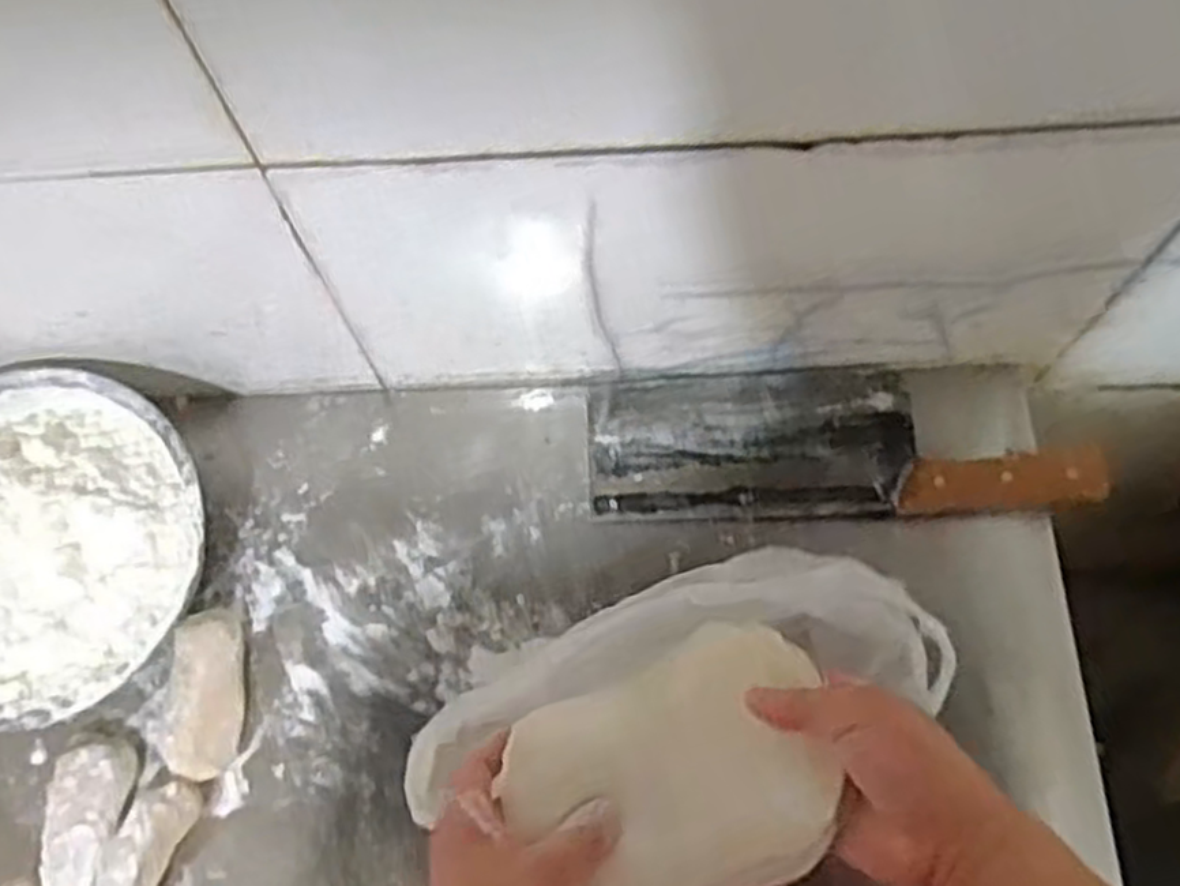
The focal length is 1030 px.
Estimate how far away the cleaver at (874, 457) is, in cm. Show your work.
Endpoints: (589, 450), (1102, 450)
Actual size ≈ 32.2 cm
Size in pixels = 1102 − 589 = 513 px
Distance from the camera = focal length × actual size ÷ size in pixels = 1030 × 32.2 ÷ 513 = 64.7 cm
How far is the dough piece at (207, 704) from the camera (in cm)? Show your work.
Endpoints: (214, 608), (197, 782)
Actual size ≈ 10.4 cm
Size in pixels = √((214 − 197)² + (782 − 608)²) = 175 px
Distance from the camera = focal length × actual size ÷ size in pixels = 1030 × 10.4 ÷ 175 = 61.2 cm
